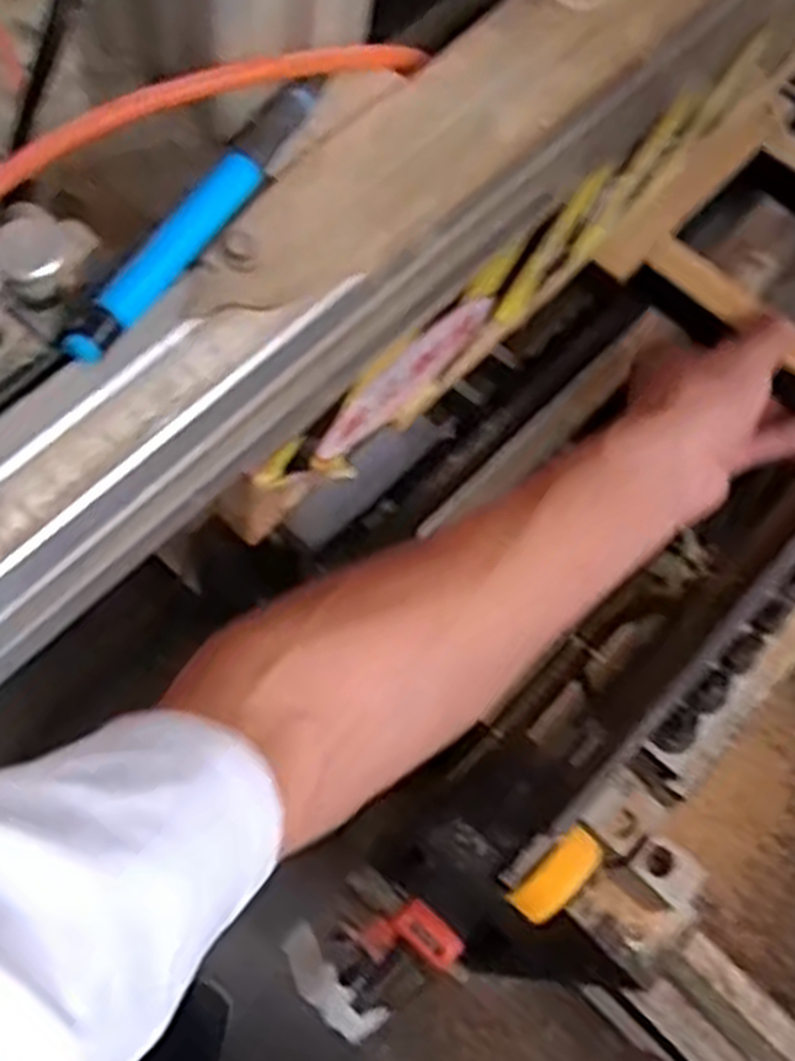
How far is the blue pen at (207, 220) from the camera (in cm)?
29.7
